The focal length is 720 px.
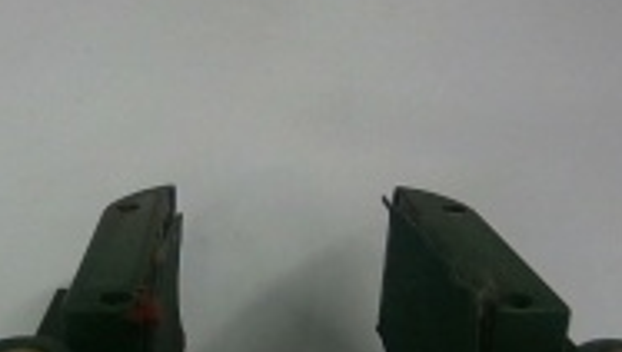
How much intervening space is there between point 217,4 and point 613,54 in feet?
0.285

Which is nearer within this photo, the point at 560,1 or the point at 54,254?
the point at 54,254

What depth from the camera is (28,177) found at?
0.135 metres

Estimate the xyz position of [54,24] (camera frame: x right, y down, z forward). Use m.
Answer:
(-0.058, -0.034, 0.160)

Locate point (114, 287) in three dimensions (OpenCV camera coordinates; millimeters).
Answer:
(-21, 12, 75)

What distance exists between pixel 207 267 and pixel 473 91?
2.70 inches

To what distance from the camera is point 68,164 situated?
0.137 m

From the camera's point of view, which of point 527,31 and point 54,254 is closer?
point 54,254

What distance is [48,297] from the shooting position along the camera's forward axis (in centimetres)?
11.8

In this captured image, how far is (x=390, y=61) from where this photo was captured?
160mm

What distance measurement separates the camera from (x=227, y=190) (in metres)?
0.137

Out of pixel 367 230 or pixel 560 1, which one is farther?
pixel 560 1

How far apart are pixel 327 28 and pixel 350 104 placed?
23mm

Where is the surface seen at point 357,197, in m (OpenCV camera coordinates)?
(0.008, 0.004, 0.138)

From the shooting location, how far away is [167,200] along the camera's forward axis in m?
0.097

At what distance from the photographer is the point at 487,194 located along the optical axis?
0.464ft

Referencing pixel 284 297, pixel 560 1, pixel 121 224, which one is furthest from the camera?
pixel 560 1

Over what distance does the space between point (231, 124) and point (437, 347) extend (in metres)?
0.078

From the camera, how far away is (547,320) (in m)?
0.071

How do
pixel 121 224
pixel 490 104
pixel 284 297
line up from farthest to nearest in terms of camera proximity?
pixel 490 104 → pixel 284 297 → pixel 121 224

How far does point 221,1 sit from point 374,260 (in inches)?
2.91

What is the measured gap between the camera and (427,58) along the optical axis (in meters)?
0.161

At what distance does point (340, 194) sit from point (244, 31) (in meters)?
0.048
